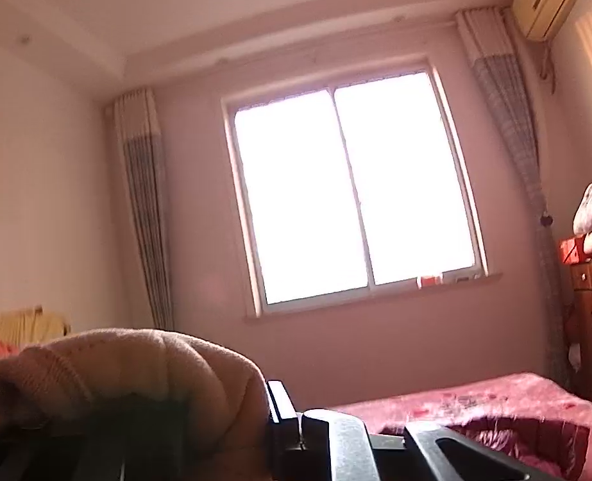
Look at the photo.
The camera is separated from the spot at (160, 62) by 3.16 meters.
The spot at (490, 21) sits 3.00 meters from the camera.
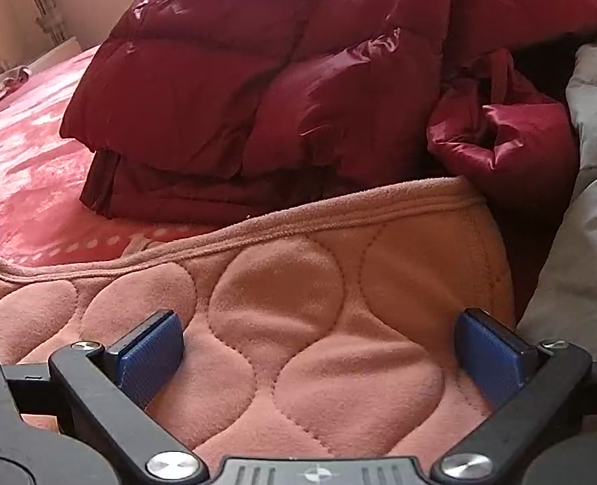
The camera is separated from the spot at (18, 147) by 0.54 meters.
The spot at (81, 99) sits 0.34 meters from the camera.
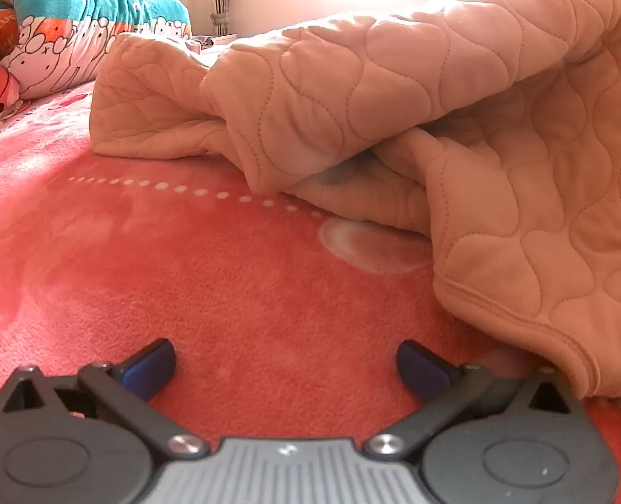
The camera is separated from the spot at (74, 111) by 0.43 meters.
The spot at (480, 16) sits 0.13 meters from the camera.
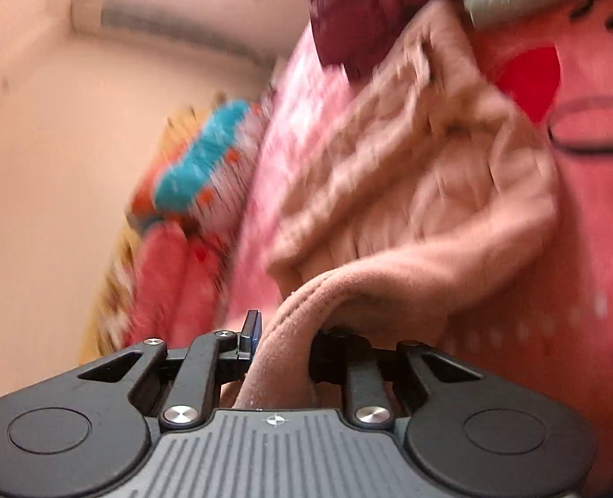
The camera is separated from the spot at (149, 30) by 1.94 meters.
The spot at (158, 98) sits 1.96 meters from the camera.
